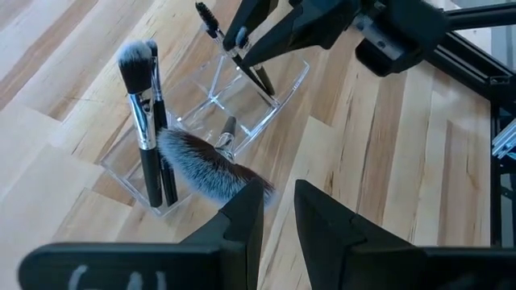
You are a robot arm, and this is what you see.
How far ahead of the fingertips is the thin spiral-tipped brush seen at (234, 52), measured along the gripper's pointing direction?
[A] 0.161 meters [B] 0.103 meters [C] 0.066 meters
B
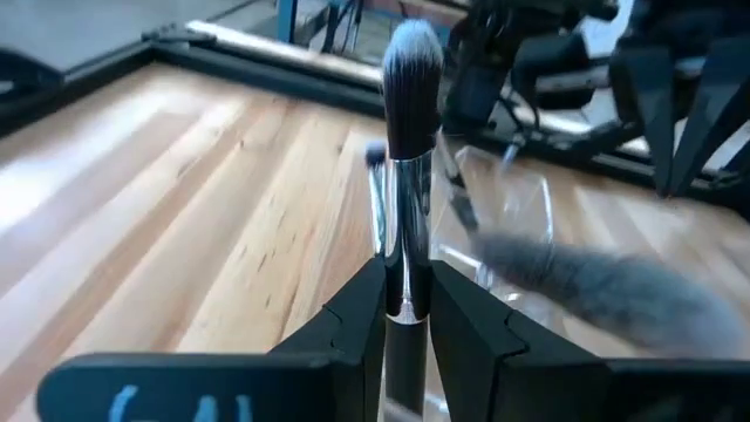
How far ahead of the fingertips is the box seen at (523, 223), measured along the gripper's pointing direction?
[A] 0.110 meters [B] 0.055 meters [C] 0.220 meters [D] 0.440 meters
C
